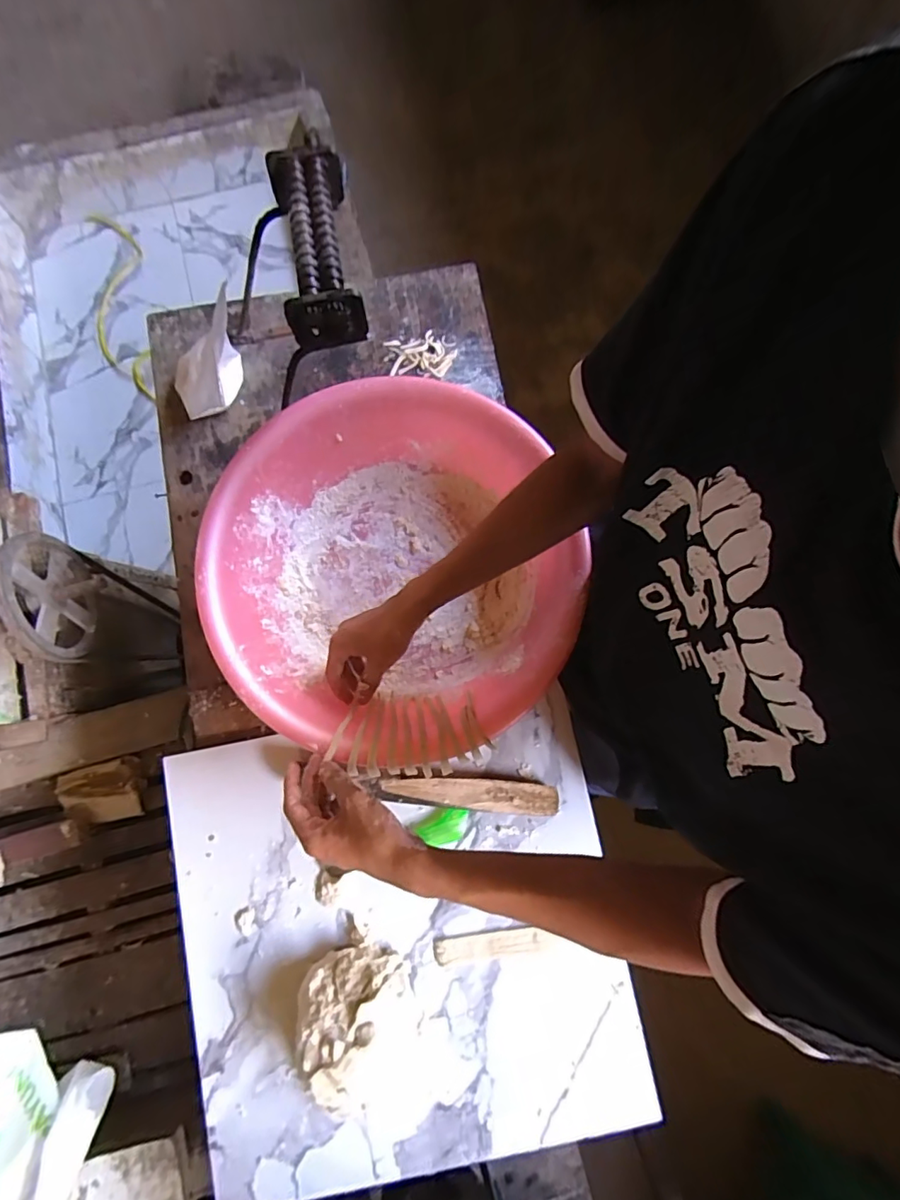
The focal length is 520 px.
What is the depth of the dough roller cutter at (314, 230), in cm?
51.5
